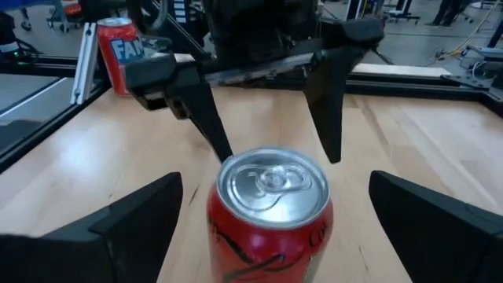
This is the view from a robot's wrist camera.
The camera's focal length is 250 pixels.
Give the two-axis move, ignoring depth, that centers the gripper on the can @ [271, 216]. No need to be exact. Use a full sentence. You point straight at the can @ [271, 216] after moving 0 centimeters to the left and 1 centimeter down.
